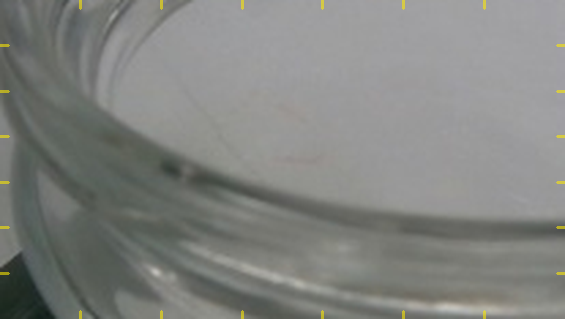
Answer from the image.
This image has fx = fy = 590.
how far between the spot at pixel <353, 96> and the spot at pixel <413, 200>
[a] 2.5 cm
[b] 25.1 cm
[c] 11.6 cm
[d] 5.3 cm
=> d
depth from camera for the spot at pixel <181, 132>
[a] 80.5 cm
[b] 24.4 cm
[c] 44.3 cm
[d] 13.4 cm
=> b
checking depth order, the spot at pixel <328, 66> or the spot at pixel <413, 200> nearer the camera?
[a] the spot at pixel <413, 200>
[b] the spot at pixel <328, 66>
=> a
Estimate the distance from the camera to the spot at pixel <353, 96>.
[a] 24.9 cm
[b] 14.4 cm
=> a
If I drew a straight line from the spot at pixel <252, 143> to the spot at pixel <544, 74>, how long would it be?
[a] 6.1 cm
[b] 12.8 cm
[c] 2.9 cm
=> b
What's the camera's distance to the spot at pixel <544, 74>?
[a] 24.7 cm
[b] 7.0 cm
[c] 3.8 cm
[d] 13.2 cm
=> a
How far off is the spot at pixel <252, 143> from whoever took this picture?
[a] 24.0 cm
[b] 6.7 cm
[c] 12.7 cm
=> a
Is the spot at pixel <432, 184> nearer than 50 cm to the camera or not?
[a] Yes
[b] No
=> a
